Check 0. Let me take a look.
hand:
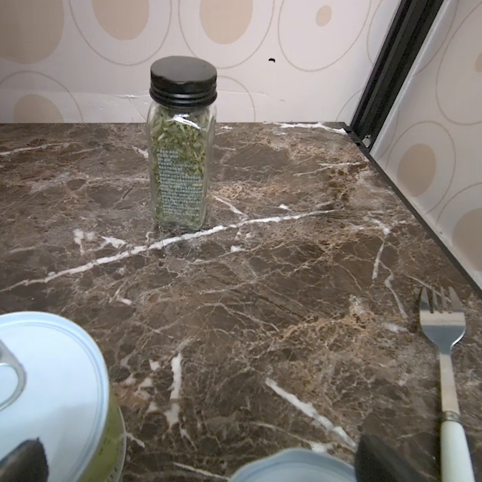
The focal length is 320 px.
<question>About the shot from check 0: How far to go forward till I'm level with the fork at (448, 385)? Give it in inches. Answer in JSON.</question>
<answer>{"value_in": 3.0}</answer>
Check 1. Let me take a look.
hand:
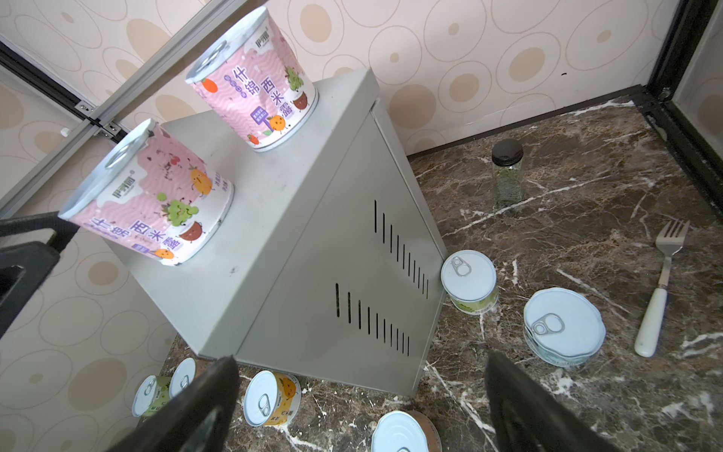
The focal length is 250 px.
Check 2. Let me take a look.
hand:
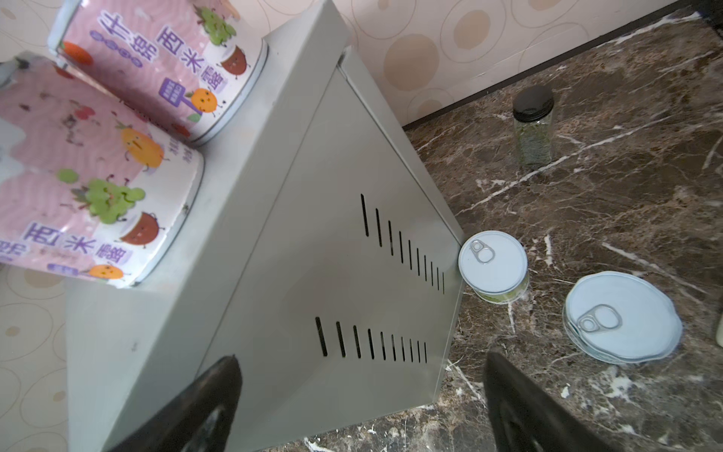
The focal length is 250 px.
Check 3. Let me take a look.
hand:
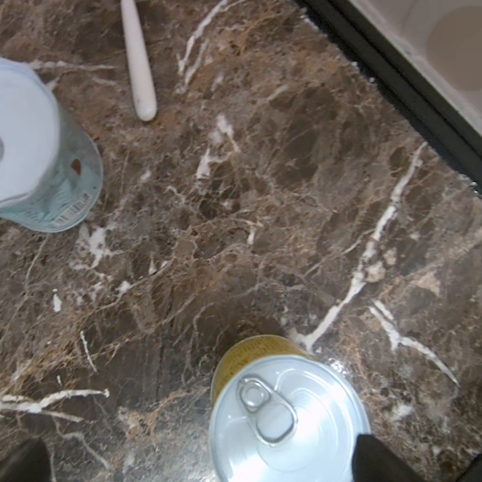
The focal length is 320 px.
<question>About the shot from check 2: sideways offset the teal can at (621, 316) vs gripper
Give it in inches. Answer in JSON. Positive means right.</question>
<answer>{"right_in": 9.4}</answer>
